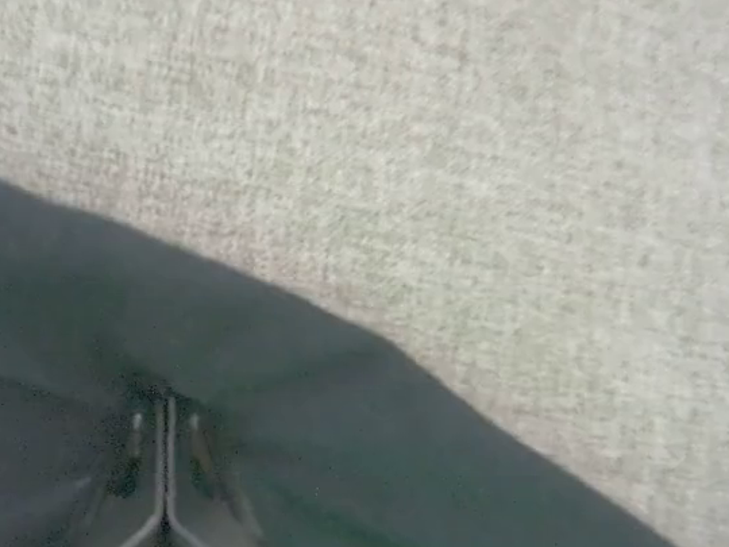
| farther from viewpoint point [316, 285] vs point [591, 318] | Point [591, 318] |
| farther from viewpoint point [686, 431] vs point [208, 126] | Point [686, 431] |
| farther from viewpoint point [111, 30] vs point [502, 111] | Point [502, 111] |
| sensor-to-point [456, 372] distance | 11.2 cm |
